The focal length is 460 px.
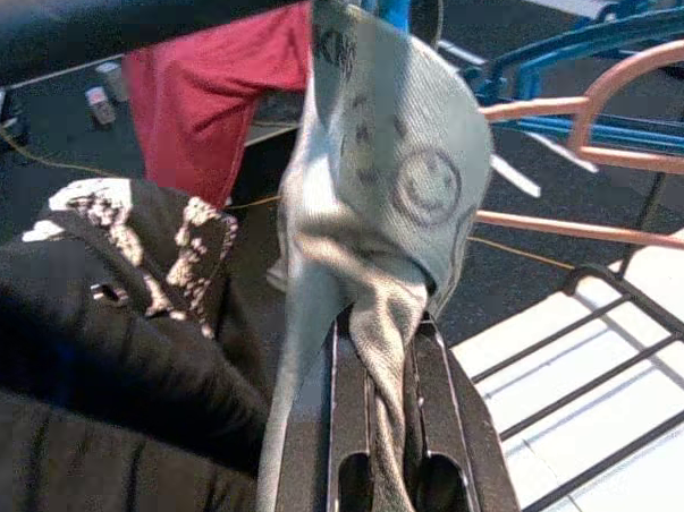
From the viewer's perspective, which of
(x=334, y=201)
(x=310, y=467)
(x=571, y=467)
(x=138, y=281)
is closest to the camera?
(x=310, y=467)

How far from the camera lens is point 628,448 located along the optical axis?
80.9 centimetres

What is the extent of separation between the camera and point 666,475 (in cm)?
77.9

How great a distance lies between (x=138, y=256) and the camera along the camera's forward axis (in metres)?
0.29

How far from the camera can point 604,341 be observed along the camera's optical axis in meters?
0.94

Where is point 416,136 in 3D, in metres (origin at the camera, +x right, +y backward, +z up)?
(0.013, -0.082, 0.021)

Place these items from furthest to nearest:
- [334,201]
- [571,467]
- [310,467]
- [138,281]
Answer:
1. [571,467]
2. [138,281]
3. [334,201]
4. [310,467]

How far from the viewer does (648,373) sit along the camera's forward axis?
887 millimetres

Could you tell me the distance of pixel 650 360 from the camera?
2.963ft

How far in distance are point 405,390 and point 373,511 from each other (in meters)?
0.02

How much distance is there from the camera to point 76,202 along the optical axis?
0.28 metres

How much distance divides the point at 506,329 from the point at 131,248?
86.4cm

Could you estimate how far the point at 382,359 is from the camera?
76 millimetres

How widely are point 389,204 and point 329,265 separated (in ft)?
0.06

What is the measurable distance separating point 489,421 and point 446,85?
0.06m

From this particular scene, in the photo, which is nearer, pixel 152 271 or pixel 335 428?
pixel 335 428

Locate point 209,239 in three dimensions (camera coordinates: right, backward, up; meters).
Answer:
(-0.096, -0.336, 0.012)

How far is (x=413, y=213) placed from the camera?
0.283 feet

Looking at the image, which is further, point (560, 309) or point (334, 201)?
point (560, 309)

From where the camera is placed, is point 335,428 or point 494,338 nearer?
point 335,428

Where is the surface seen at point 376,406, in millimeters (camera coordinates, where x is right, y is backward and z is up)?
(5, -73, -24)
